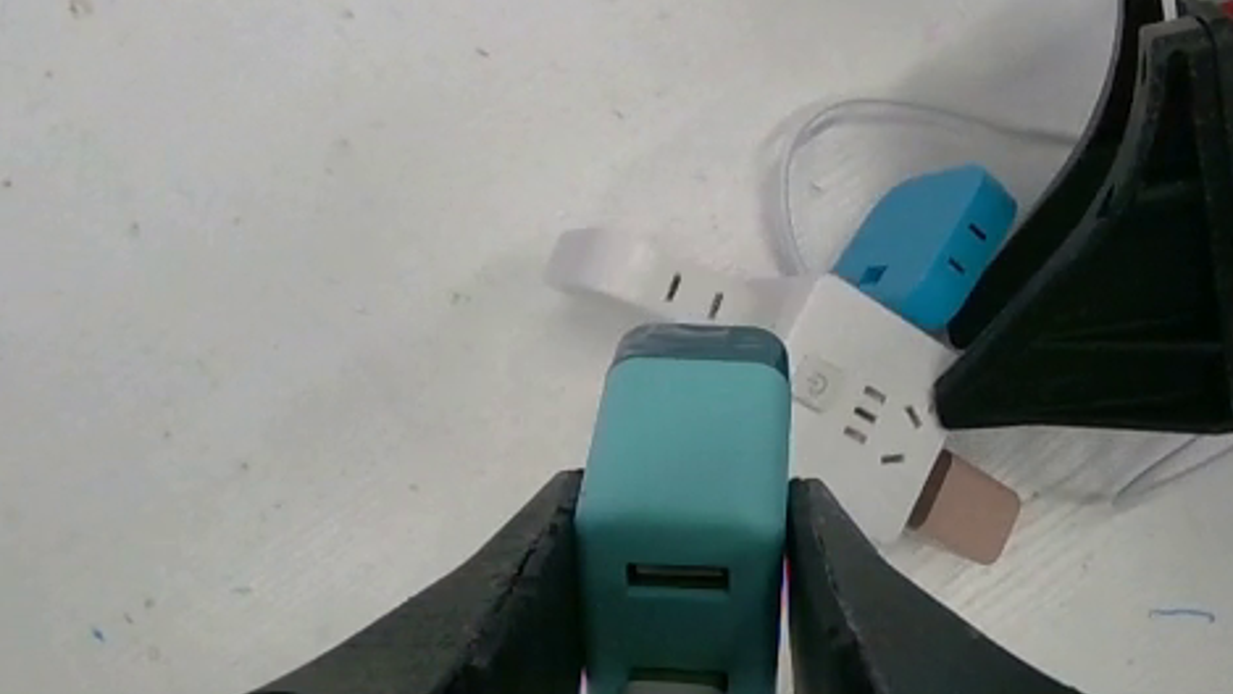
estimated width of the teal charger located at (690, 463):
2.5 cm
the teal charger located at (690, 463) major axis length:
4.9 cm
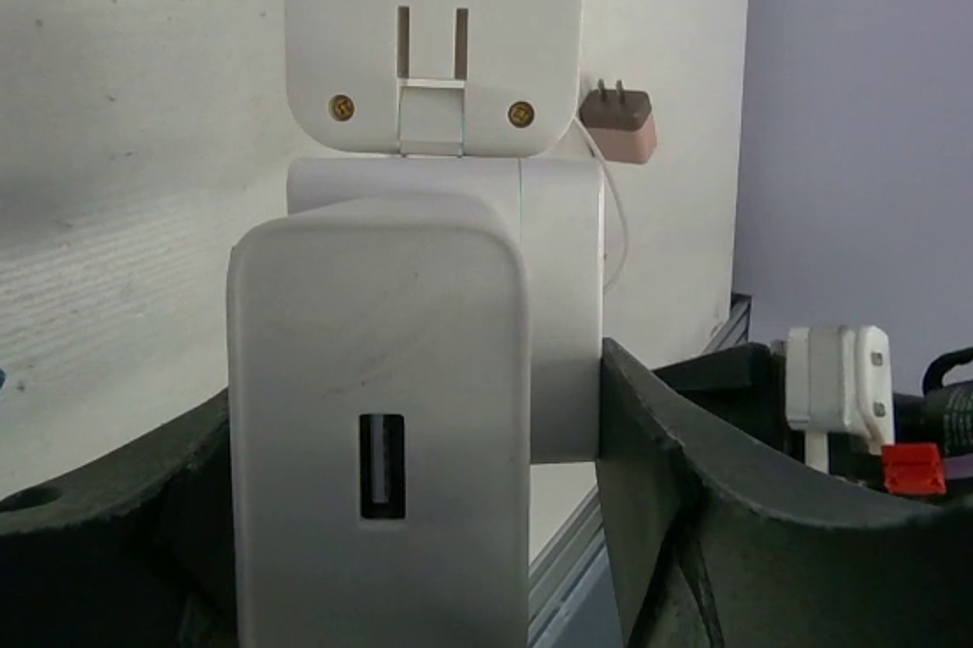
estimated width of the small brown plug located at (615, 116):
4.6 cm
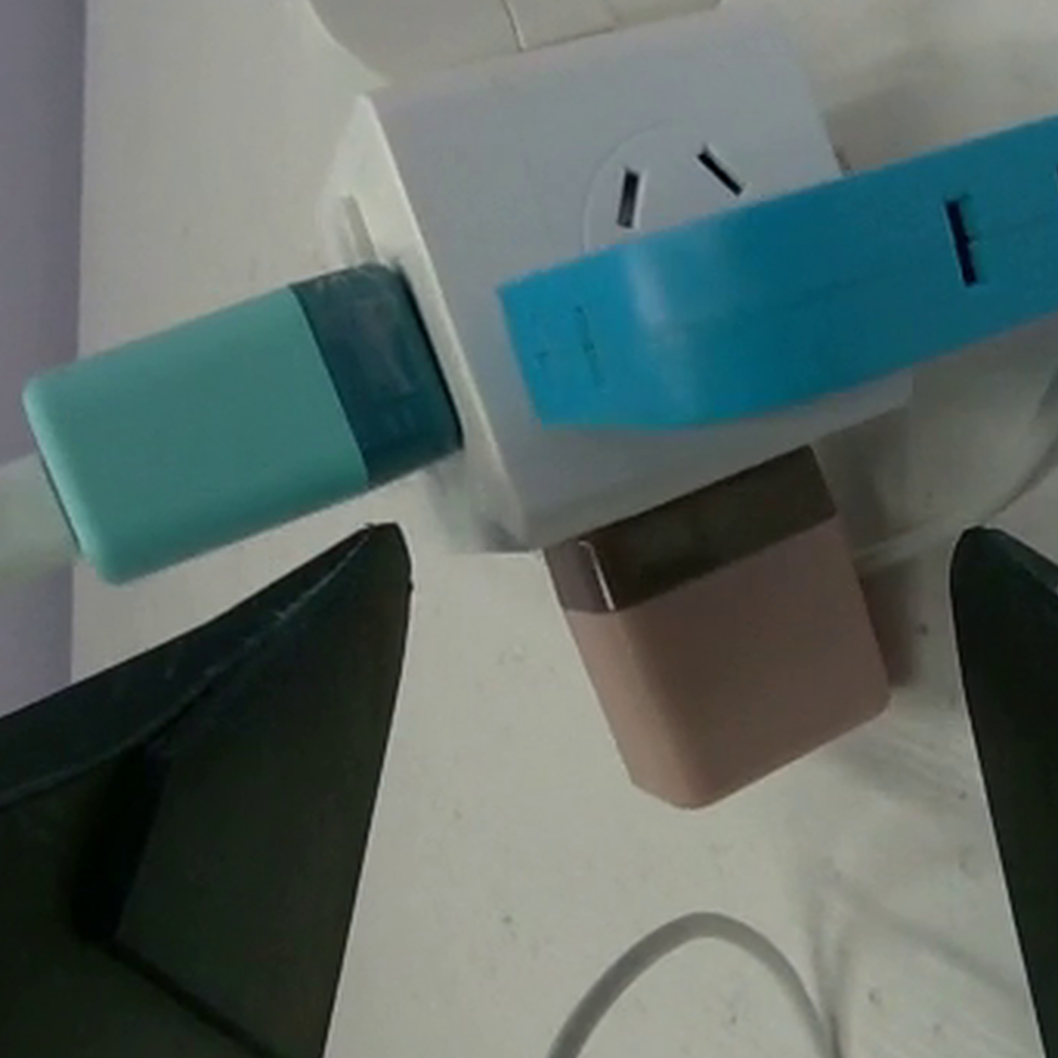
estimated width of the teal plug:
2.6 cm
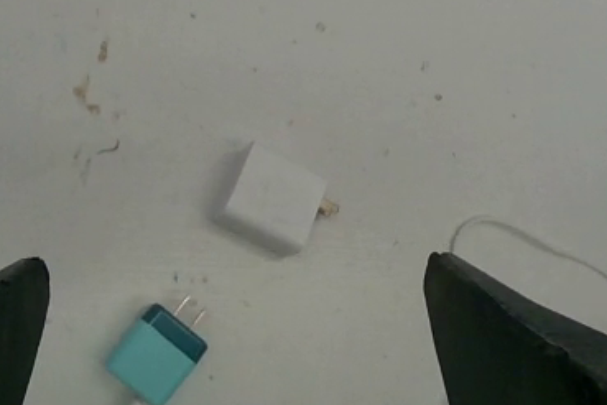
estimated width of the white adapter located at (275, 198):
5.5 cm
